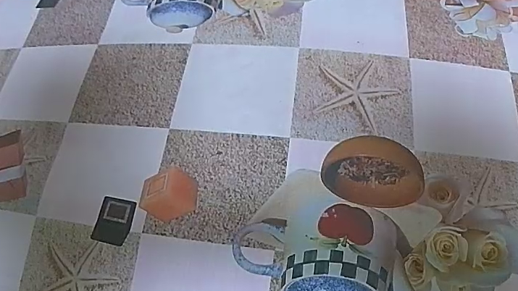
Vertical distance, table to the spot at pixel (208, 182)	0.000 metres
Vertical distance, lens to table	0.206 metres
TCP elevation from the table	0.074 metres
